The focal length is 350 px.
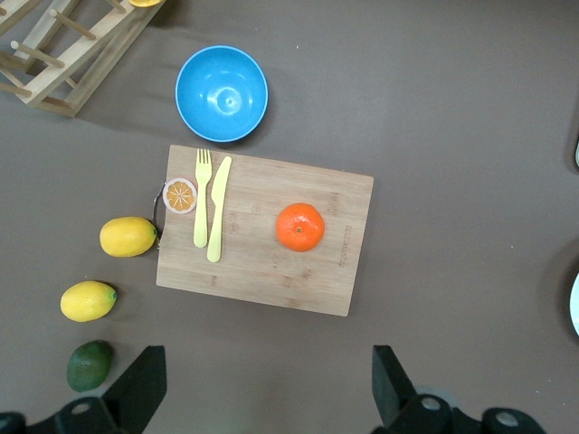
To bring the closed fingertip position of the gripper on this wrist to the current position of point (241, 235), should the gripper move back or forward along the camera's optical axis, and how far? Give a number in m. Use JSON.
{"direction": "forward", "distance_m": 0.410}

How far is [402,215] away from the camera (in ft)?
1.889

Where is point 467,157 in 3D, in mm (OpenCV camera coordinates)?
(281, -101, 560)

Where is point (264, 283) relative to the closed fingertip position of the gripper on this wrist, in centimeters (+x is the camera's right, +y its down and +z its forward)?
(-3.6, 4.2, 42.2)

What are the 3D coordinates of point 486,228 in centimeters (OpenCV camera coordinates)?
(32.0, 1.2, 57.5)

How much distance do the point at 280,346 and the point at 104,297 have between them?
30.3cm

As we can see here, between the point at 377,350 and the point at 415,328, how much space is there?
0.510 meters

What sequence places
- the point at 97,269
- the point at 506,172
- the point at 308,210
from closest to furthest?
1. the point at 308,210
2. the point at 506,172
3. the point at 97,269

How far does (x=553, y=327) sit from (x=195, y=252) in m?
0.622

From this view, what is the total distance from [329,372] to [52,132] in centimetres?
61.8

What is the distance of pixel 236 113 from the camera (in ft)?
1.793

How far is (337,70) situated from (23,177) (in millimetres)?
545

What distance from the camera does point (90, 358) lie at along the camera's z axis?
1.883 ft

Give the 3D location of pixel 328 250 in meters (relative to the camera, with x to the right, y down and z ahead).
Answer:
(0.060, 0.049, 0.575)

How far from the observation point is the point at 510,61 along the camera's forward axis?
53.8 cm

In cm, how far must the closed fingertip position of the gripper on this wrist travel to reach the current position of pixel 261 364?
49.4

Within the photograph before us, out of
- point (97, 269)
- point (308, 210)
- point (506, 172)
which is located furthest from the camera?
point (97, 269)

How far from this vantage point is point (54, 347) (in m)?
0.621

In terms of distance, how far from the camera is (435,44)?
536mm

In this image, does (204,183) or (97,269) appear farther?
(97,269)

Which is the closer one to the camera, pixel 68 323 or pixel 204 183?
pixel 204 183

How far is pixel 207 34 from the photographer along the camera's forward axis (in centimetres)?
54.1

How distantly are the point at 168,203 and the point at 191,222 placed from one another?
0.047 metres

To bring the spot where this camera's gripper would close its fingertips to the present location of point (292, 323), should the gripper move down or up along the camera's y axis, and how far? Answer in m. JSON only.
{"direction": "down", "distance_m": 0.115}

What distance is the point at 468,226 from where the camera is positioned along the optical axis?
576 mm

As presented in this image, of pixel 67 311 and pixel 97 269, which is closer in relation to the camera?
pixel 67 311

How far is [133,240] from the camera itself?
539mm
